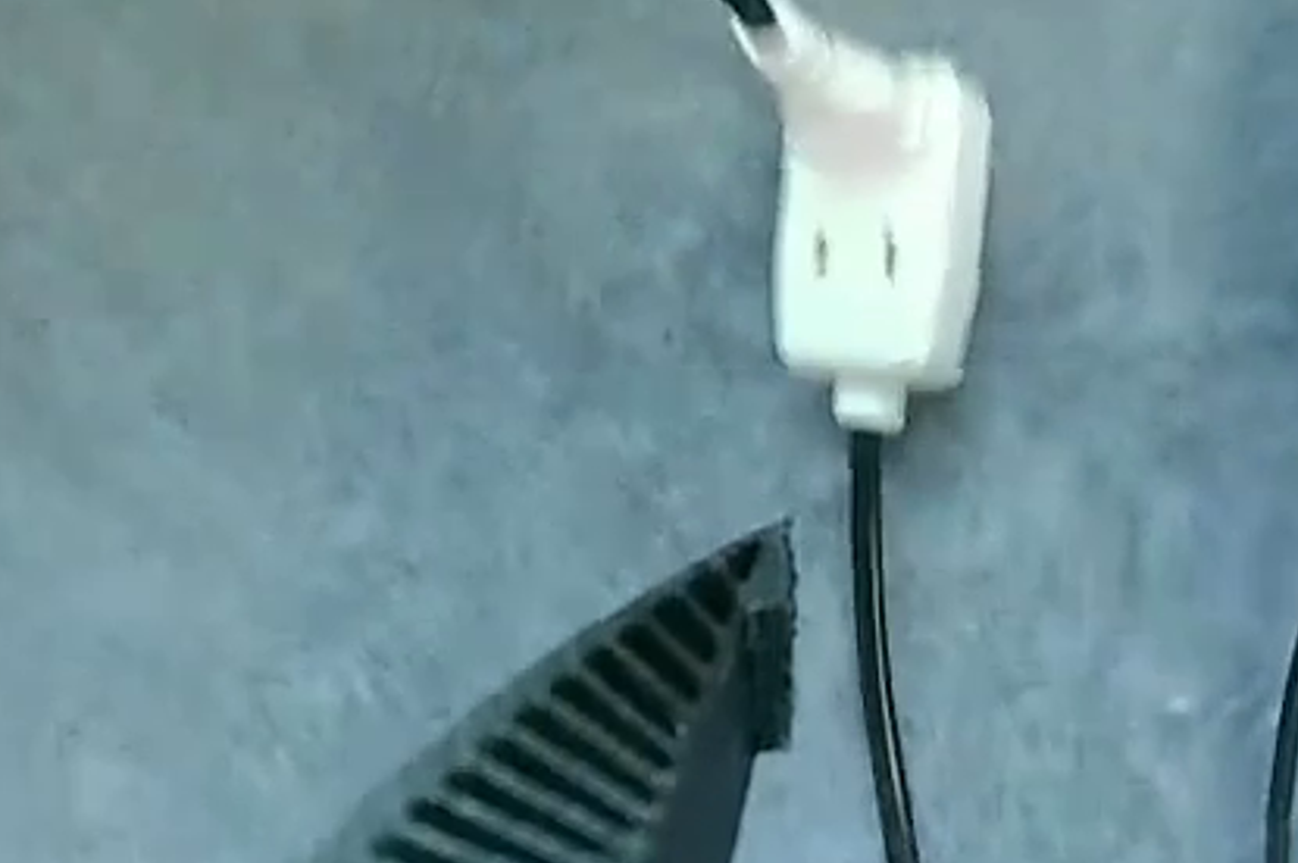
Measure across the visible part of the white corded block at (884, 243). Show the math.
Real size: about 5.8 cm
Endpoints: (862, 45), (904, 415)
Size in the image = sqrt((904 - 862)^2 + (415 - 45)^2) = 372 px
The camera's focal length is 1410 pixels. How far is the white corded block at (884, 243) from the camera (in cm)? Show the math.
Distance from the camera = focal length * real size / size in the image = 1410 * 5.8 / 372 = 22.0 cm
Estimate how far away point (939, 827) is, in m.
0.23
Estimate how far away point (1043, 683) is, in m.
0.22
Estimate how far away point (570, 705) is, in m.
0.10
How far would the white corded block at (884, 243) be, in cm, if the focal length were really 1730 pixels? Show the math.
Distance from the camera = focal length * real size / size in the image = 1730 * 5.8 / 372 = 27.0 cm
